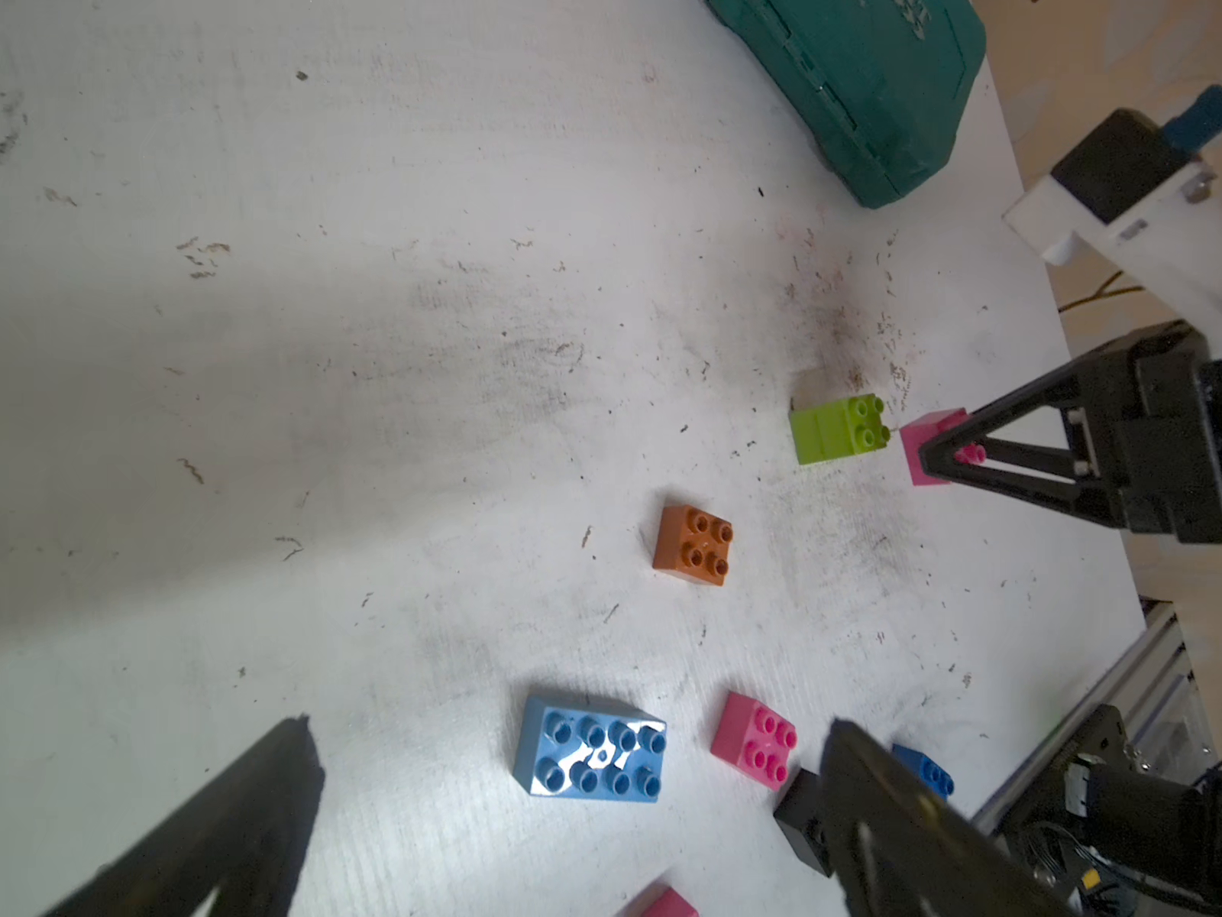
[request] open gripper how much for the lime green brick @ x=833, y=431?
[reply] 32 millimeters
